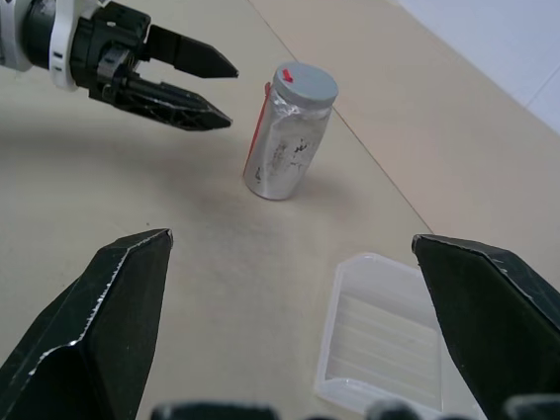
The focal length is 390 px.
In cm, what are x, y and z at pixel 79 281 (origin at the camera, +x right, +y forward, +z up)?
(-3.5, 6.6, -1.3)

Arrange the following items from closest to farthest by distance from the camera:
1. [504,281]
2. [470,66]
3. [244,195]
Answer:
1. [504,281]
2. [244,195]
3. [470,66]

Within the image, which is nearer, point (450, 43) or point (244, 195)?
point (244, 195)

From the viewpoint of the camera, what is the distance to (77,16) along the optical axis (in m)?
0.237

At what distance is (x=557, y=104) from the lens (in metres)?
0.643

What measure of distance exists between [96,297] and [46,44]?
9.96 inches

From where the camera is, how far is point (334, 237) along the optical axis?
34.5 centimetres

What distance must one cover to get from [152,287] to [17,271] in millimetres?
212

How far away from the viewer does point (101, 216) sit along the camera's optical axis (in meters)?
0.287

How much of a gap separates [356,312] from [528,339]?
23.7 cm

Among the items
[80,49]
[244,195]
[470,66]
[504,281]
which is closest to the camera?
[504,281]

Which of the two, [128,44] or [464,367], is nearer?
[464,367]

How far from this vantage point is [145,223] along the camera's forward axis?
0.296 meters

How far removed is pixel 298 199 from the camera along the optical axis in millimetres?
365

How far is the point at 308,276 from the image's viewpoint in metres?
0.307

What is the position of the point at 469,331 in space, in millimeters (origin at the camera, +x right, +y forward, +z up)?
(38, 80, -25)

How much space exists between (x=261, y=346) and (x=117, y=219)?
143 mm

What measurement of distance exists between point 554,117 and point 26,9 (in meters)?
0.741

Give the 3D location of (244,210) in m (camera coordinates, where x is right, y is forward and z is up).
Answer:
(-0.031, 0.337, 0.000)

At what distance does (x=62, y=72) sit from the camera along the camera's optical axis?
0.248 meters

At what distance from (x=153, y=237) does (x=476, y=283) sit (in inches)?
2.70

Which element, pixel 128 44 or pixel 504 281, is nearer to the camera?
pixel 504 281

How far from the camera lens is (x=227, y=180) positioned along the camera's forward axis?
0.354 m
